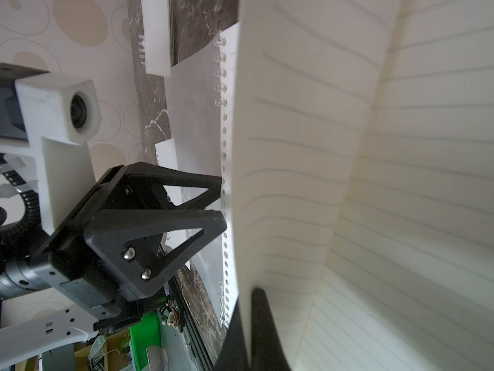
[request] Should the hand be moved left or right to match up with the white notebook located at (385, 200)?
[reply] right
[request] tcp to the white notebook located at (385, 200) along the approach axis, how far
[reply] around 0.3 inches
[request] you need to point at the white notebook located at (385, 200) - up or down in your camera picture?
[reply] up
